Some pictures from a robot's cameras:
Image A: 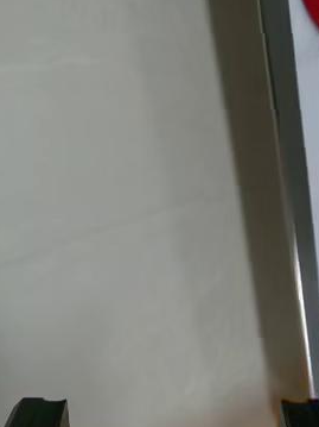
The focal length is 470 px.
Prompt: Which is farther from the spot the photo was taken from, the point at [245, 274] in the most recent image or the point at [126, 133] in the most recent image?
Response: the point at [245, 274] in the most recent image

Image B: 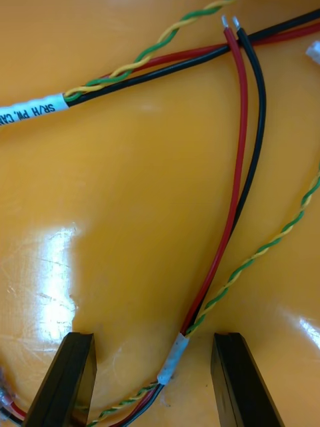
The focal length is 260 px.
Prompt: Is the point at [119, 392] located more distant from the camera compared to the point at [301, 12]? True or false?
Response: true

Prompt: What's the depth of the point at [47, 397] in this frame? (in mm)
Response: about 74 millimetres

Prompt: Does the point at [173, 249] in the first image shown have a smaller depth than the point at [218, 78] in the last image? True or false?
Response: false

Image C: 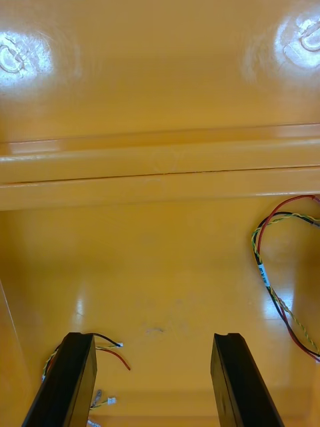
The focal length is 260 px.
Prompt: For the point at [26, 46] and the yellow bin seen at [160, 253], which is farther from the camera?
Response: the yellow bin seen at [160, 253]

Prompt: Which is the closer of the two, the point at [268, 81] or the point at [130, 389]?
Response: the point at [268, 81]

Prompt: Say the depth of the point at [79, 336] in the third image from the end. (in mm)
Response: about 216 millimetres

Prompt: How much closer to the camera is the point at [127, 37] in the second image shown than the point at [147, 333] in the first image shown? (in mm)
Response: 158 millimetres

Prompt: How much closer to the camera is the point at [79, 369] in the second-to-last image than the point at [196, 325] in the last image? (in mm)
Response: 168 millimetres

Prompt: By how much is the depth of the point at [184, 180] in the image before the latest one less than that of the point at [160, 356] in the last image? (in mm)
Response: 181 millimetres

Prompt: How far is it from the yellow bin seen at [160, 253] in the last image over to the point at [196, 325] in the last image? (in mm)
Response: about 84 millimetres

